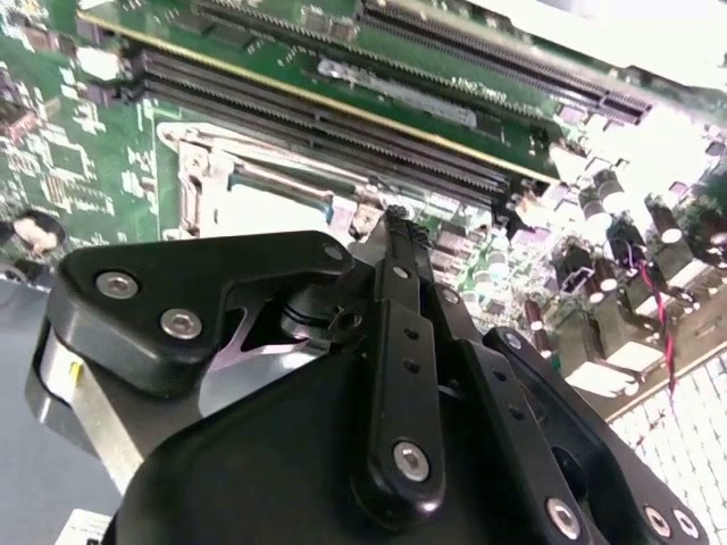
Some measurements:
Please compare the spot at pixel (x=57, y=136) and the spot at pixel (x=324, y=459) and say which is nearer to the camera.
Of the spot at pixel (x=57, y=136) and the spot at pixel (x=324, y=459), the lower depth value goes to the spot at pixel (x=324, y=459).
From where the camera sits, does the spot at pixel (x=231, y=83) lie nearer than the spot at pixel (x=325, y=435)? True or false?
false
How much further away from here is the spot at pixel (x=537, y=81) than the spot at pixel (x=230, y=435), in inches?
The difference in camera distance, the spot at pixel (x=537, y=81) minus the spot at pixel (x=230, y=435), is 2.6 in.
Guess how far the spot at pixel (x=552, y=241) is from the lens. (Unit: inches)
In this image, the depth of the spot at pixel (x=552, y=241) is roughly 7.0 in.
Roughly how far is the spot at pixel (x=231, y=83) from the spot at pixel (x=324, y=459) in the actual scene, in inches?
distance from the spot at pixel (x=231, y=83) to the spot at pixel (x=324, y=459) is roughly 5.1 in
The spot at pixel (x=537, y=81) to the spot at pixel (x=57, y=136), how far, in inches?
Measured point to point, the spot at pixel (x=537, y=81) and the spot at pixel (x=57, y=136) are 7.1 in apart.
